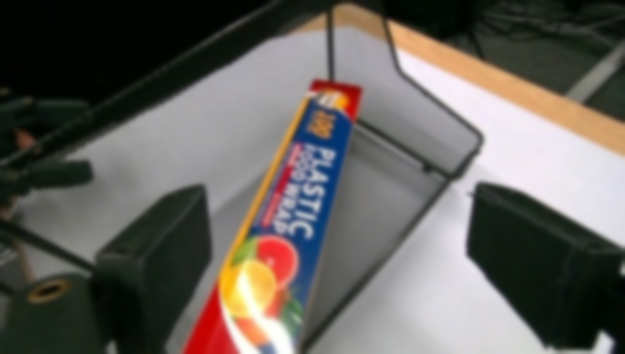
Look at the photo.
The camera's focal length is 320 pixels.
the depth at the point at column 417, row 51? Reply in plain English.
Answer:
The camera's distance to the point at column 417, row 51 comes out to 48.4 cm.
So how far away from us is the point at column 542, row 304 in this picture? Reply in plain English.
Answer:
Along the camera's viewing axis, the point at column 542, row 304 is 7.1 cm out.
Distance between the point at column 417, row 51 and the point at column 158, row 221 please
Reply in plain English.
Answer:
From the point at column 417, row 51 to the point at column 158, row 221 it is 49.8 cm.
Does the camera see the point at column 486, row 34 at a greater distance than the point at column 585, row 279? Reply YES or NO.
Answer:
YES
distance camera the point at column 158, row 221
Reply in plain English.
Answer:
In camera coordinates, the point at column 158, row 221 has a depth of 7.2 cm.
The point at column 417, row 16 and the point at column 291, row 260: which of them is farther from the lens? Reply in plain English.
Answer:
Seen from the camera, of the point at column 417, row 16 and the point at column 291, row 260 the further one is the point at column 417, row 16.
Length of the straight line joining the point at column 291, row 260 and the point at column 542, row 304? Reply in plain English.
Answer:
The Euclidean distance from the point at column 291, row 260 to the point at column 542, row 304 measures 12.8 cm.
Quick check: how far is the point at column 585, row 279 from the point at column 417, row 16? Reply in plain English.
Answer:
The distance from the point at column 585, row 279 to the point at column 417, row 16 is 178.4 cm.
